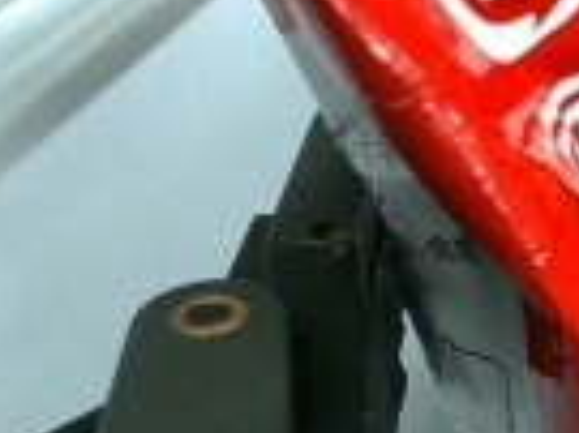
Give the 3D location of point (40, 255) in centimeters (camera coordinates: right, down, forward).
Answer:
(-4.1, 0.6, 17.2)

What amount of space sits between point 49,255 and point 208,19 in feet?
0.201

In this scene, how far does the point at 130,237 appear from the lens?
175mm

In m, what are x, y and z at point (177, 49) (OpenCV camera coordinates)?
(-0.022, -0.035, 0.197)

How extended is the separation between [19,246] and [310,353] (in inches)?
4.15

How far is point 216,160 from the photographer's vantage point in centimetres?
18.5

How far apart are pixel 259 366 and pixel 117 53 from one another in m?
0.138

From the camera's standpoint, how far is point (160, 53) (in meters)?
0.197

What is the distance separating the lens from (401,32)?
6.5 centimetres

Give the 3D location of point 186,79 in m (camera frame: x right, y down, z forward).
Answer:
(-0.020, -0.028, 0.194)

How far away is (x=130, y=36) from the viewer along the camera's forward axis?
198 millimetres

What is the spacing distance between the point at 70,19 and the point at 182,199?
0.048m

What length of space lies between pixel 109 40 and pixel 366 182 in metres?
0.132

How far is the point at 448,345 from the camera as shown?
8.5cm

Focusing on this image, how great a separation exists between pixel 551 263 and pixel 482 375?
0.060 ft

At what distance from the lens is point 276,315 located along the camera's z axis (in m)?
0.074

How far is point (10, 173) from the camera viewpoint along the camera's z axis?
180mm

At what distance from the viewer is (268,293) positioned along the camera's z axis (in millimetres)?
76
